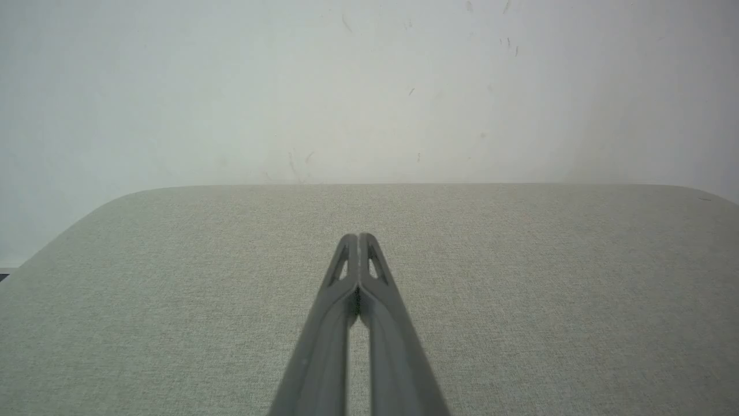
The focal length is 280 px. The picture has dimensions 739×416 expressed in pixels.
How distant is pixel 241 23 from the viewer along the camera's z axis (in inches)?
18.09

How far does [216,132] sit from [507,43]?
1.846 ft

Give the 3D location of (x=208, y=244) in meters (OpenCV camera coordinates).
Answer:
(-0.173, 0.048, 0.309)

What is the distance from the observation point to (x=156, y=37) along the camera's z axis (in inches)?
18.36

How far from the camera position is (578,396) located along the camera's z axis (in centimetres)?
17.5

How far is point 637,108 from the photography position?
54.7 cm

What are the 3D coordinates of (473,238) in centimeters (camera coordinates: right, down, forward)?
(11.4, 4.2, 30.7)

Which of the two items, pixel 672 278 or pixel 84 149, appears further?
pixel 84 149

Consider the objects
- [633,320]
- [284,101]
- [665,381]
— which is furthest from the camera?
[284,101]

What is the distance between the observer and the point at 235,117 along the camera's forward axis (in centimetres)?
54.6

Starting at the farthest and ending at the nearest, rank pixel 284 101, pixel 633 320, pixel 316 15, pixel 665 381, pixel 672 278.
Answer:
pixel 284 101
pixel 316 15
pixel 672 278
pixel 633 320
pixel 665 381

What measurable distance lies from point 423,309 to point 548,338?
0.304 feet

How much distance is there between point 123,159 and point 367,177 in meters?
0.516

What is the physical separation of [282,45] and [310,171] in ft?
0.794

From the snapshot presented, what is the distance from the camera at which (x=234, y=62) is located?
492mm

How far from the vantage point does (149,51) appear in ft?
1.567

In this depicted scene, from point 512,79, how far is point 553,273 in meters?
0.397

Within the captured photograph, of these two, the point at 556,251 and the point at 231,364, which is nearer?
the point at 231,364

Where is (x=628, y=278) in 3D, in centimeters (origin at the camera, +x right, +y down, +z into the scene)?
(23.9, 7.1, 25.1)

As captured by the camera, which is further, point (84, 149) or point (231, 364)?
point (84, 149)

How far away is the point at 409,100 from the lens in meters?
0.533

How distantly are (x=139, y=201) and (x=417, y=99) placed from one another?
48.4 cm

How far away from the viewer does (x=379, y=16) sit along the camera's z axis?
45.8 centimetres
